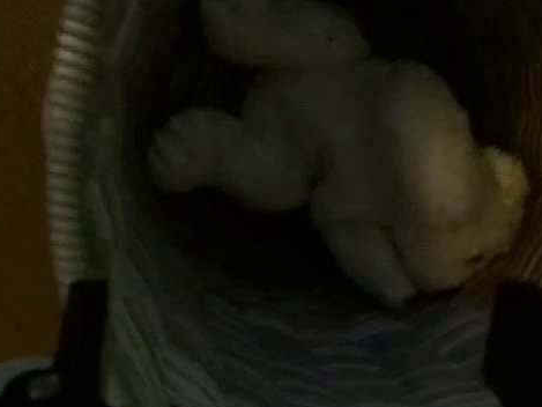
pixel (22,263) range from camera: 49.2 centimetres
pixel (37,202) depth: 48.6 centimetres
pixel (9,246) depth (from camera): 49.0 centimetres
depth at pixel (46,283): 49.3 centimetres
